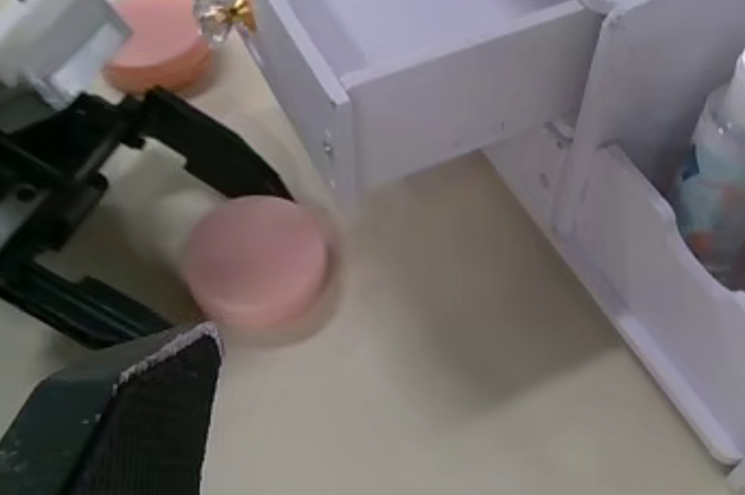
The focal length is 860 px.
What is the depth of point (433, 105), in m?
0.251
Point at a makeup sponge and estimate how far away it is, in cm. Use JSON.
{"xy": [257, 250], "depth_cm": 32.9}
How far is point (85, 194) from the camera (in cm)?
29.3
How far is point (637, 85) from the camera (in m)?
0.273
